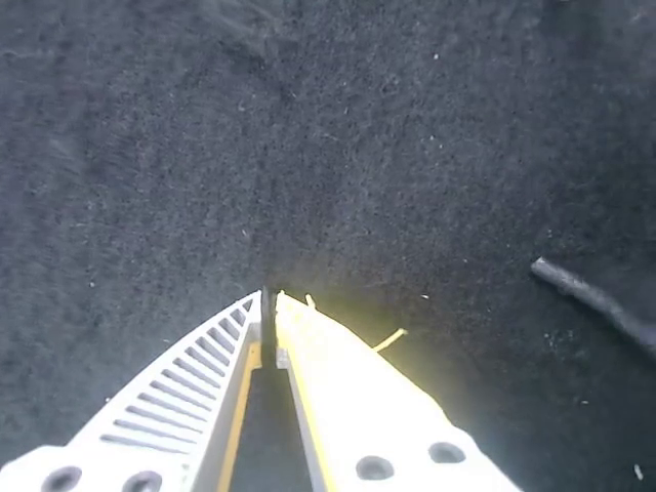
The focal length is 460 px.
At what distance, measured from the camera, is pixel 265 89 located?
0.413ft

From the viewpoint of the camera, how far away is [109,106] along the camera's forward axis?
130 millimetres

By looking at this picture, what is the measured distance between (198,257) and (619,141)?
0.369ft

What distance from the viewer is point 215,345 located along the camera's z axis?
101 millimetres

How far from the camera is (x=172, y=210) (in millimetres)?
127

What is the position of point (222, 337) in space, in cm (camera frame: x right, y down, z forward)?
(-2.1, 2.2, 10.5)

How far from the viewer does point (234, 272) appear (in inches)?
4.95

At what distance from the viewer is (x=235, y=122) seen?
127 mm

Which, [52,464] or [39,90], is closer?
[52,464]

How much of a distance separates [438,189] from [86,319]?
0.101m

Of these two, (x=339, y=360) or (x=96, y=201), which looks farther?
(x=96, y=201)

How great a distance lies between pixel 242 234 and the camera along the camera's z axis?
0.125m

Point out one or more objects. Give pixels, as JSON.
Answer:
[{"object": "black cord", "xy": [595, 302]}]

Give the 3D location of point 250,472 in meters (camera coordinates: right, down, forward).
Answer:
(-0.017, 0.061, 0.124)

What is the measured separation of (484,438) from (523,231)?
0.175ft

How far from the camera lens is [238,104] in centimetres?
12.7

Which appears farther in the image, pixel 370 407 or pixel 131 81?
pixel 131 81

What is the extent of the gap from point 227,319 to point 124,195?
0.048 meters
